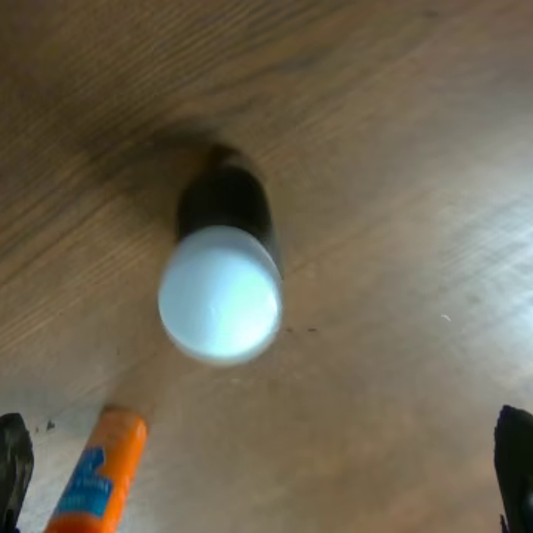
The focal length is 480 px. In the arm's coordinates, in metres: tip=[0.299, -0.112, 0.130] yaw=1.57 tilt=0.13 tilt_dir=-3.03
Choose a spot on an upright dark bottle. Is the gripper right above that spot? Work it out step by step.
Upright dark bottle: at (221, 289)
Where the gripper would land: (245, 373)
Gap right in the picture ≈ -0.006 m
Gap up in the picture ≈ 0.022 m
Picture right, in the arm's axes = (cos(yaw), sin(yaw)) = (cos(1.57), sin(1.57)) = (0.001, 1.000)
Picture up, in the arm's axes = (-sin(yaw), cos(yaw)) = (-1.000, 0.001)
Move = gap right × picture right + gap up × picture up = -0.006 × (0.001, 1.000) + 0.022 × (-1.000, 0.001) = (-0.022, -0.006) m
Goal = tip + move = (0.299, -0.112) + (-0.022, -0.006) = (0.277, -0.118) m
Distance to move = √((-0.022)² + (-0.006)²) = 0.023 m
Lined up (within 0.02 m)? 0.023 ≥ 0.02, so no
